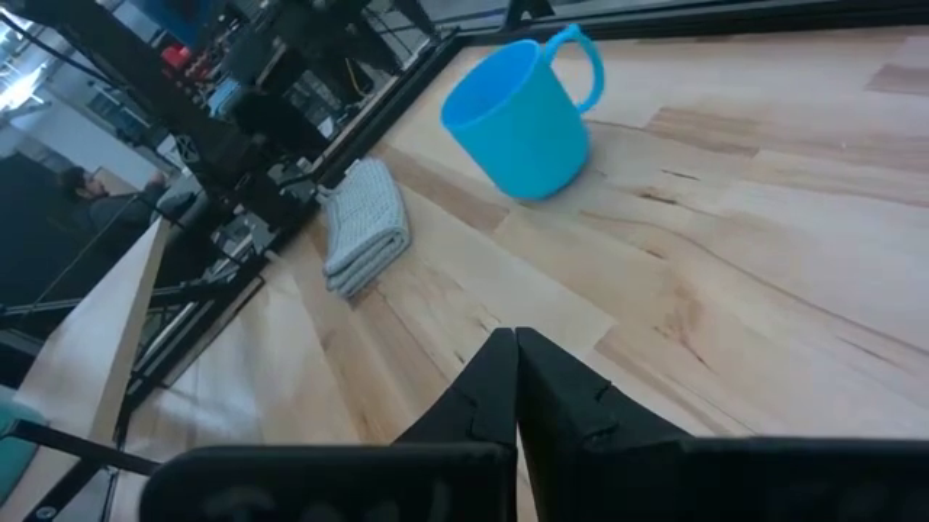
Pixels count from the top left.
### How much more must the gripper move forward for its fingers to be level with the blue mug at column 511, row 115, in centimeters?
The blue mug at column 511, row 115: 23.5 centimeters.

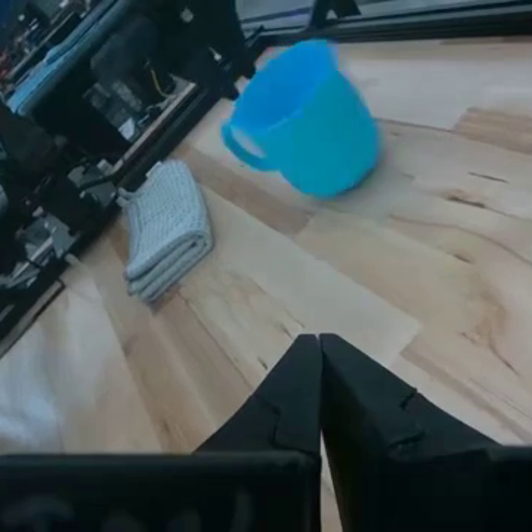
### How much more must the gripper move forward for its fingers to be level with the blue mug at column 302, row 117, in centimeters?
The blue mug at column 302, row 117: 24.9 centimeters.

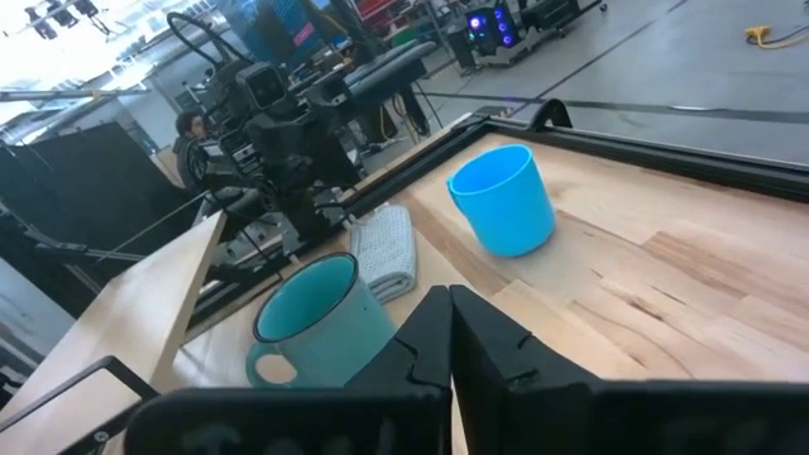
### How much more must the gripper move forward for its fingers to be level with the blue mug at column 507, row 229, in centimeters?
The blue mug at column 507, row 229: 27.9 centimeters.

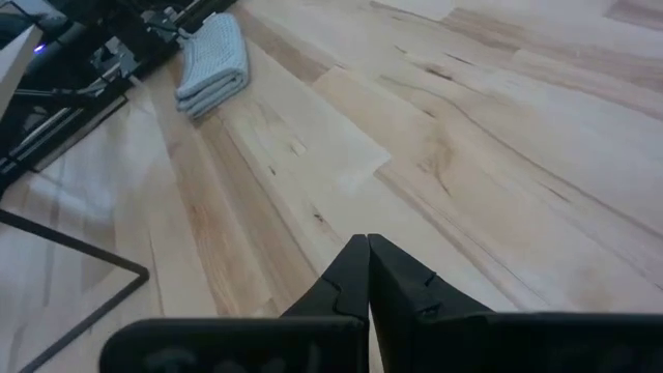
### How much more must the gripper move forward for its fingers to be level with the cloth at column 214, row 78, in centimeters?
The cloth at column 214, row 78: 33.0 centimeters.

